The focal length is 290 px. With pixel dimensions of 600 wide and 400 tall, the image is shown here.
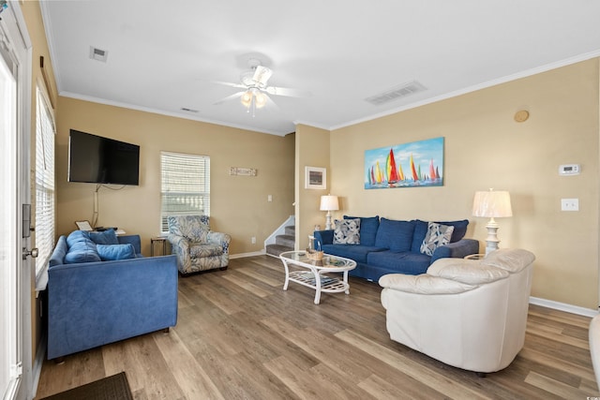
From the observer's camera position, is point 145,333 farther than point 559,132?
No

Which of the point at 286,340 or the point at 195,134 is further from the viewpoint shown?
the point at 195,134

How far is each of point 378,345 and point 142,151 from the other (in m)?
4.47

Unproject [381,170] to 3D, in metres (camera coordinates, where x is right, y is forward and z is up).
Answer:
(1.40, 4.91, 0.50)

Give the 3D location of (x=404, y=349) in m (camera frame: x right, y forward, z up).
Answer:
(0.82, 2.25, -1.18)

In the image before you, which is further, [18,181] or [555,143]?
[555,143]

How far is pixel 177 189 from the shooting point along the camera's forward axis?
508cm

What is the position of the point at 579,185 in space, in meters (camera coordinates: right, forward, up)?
(2.95, 3.01, 0.16)

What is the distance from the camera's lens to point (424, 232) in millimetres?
3975

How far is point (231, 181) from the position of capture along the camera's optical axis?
570 centimetres

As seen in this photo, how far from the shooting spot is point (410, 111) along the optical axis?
452 cm

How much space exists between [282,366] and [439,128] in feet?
12.4

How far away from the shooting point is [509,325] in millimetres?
1885

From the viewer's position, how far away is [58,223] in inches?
157

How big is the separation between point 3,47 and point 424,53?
3.22 m

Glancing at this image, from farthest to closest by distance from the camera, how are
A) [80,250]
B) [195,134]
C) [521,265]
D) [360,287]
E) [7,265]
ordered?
[195,134] > [360,287] > [80,250] > [521,265] > [7,265]

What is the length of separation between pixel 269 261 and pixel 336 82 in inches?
132

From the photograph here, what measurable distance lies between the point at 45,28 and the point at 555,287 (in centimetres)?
567

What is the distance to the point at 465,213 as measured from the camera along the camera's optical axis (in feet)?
12.8

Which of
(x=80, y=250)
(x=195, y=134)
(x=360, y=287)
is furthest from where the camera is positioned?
(x=195, y=134)

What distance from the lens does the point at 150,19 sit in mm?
2418

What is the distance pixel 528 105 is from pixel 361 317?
3121 millimetres

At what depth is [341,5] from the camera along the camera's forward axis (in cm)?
223
